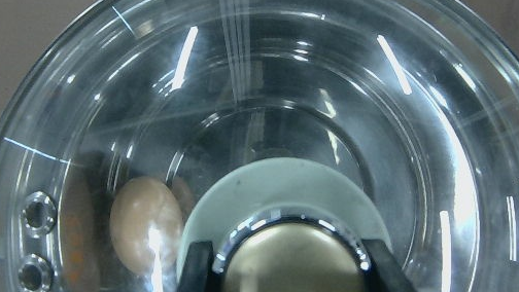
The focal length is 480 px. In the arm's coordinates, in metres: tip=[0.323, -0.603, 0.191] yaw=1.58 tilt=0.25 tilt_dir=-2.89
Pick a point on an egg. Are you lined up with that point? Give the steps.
Egg: at (146, 225)
Spot straight below the gripper: (286, 270)
Gap right in the picture ≈ -0.064 m
Gap up in the picture ≈ 0.008 m
Picture right, in the arm's axes = (cos(yaw), sin(yaw)) = (cos(1.58), sin(1.58)) = (-0.009, 1.000)
Picture up, in the arm's axes = (-sin(yaw), cos(yaw)) = (-1.000, -0.009)
Move = gap right · picture right + gap up · picture up = -0.064 · (-0.009, 1.000) + 0.008 · (-1.000, -0.009) = (-0.007, -0.064) m
Goal = tip + move = (0.323, -0.603) + (-0.007, -0.064) = (0.316, -0.667) m
Distance to move = √((-0.007)² + (-0.064)²) = 0.064 m
Lined up (within 0.02 m)? 0.064 ≥ 0.02, so no
